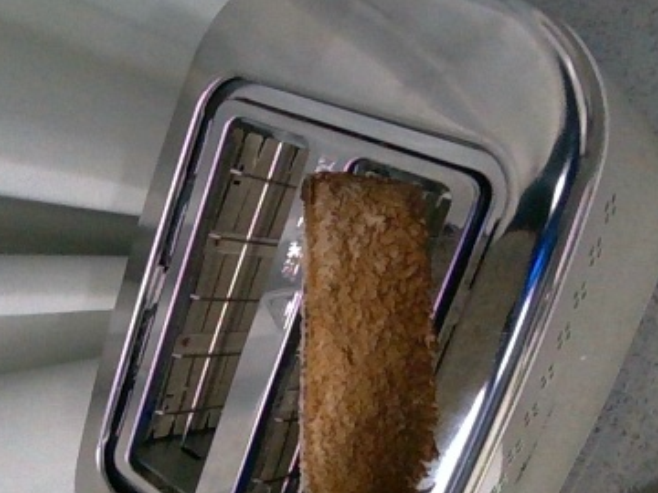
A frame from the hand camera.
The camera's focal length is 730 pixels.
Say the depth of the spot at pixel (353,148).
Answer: Around 0.228 m
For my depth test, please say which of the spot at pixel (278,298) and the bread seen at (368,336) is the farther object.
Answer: The spot at pixel (278,298)
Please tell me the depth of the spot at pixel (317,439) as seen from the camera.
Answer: Around 0.084 m
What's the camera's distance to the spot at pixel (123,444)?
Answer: Around 0.270 m
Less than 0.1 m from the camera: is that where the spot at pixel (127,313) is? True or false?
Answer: False
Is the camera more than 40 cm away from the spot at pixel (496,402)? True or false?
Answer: False
